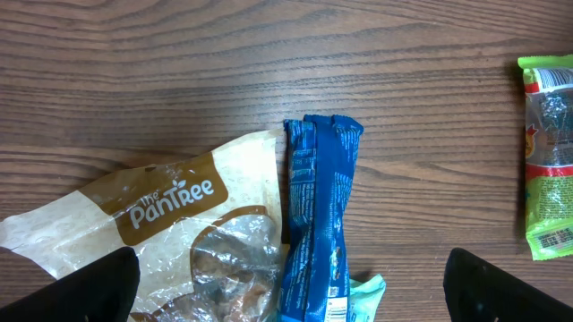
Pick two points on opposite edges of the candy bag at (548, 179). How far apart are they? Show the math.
Real span ≈ 18.6 cm
Edge pixels: (545, 56), (551, 257)
Apparent span = sqrt((551 - 545)^2 + (257 - 56)^2) = 201 px
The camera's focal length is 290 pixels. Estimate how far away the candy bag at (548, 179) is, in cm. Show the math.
Depth = focal length * real span / apparent span = 290 * 18.6 / 201 = 26.8 cm
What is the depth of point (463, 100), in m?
0.26
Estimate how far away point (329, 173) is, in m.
0.20
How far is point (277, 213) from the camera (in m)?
0.21
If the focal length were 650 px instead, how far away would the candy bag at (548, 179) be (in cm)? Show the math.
Depth = focal length * real span / apparent span = 650 * 18.6 / 201 = 60.1 cm
